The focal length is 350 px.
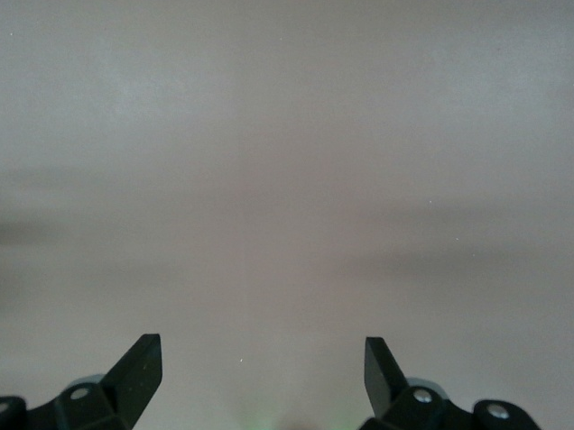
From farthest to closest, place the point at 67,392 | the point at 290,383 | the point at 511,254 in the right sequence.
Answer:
the point at 290,383
the point at 511,254
the point at 67,392

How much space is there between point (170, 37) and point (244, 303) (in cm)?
43.3

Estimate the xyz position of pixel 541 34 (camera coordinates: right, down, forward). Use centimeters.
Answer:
(36.9, -26.2, 50.2)

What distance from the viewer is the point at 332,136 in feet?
1.76

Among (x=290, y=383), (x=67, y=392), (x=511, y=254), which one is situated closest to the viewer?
(x=67, y=392)

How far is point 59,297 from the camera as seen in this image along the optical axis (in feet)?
1.97

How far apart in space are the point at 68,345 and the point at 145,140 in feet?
1.31

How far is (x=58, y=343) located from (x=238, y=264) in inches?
14.28

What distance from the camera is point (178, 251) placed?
0.58 m

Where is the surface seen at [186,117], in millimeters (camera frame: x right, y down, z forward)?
(-153, -149, 533)

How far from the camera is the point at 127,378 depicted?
0.12 metres

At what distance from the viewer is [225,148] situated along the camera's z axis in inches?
21.34

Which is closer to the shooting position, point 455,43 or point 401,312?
point 455,43

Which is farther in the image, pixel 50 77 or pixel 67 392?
pixel 50 77

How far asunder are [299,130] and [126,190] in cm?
29.1

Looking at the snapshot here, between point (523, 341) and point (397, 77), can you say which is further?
point (523, 341)

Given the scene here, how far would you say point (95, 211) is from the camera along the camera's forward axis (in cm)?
56.7

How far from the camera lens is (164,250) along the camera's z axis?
58.0 cm

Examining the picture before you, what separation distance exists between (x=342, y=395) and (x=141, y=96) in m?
0.62

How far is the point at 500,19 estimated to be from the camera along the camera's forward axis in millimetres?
498

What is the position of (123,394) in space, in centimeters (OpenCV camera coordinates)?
(-5.5, 6.0, 11.6)

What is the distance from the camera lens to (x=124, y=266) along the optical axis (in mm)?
587

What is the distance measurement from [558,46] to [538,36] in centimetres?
3.3
